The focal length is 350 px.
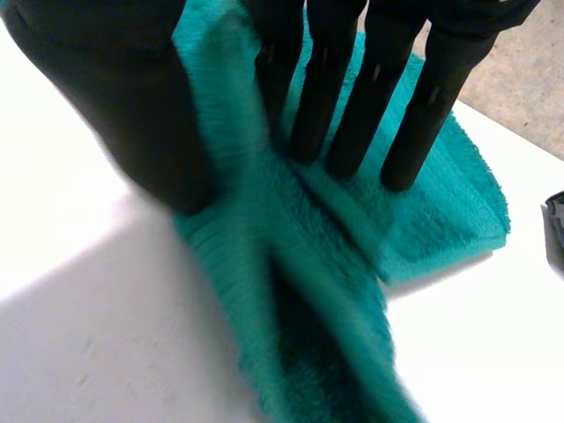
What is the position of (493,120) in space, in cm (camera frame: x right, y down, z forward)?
(33.5, -13.8, 53.7)

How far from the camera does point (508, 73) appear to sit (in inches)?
19.90

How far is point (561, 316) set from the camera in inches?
6.75

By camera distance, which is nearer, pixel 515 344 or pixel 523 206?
pixel 515 344

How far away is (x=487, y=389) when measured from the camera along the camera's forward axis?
0.12 m

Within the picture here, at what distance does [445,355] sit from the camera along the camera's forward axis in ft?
0.41

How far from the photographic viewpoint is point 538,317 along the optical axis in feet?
0.53

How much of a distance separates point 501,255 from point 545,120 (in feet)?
1.44

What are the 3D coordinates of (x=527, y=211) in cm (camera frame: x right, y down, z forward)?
(18.9, 0.3, 26.2)

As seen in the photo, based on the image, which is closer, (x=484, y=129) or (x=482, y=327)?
(x=482, y=327)

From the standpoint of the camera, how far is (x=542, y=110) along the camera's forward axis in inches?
19.83

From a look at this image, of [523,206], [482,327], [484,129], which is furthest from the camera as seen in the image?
[484,129]

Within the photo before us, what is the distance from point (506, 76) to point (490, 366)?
0.53 m

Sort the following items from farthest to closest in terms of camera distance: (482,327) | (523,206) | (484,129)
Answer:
1. (484,129)
2. (523,206)
3. (482,327)

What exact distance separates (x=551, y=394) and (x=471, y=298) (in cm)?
4.1

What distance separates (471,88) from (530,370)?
0.51m

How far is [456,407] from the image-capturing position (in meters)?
0.11

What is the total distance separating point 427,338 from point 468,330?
24 millimetres

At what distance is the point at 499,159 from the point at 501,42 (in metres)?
0.26

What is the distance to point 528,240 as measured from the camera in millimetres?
223

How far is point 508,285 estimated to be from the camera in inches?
6.83

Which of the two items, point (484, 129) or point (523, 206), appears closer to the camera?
point (523, 206)

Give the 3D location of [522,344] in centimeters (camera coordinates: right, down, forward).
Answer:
(10.2, 5.7, 14.4)
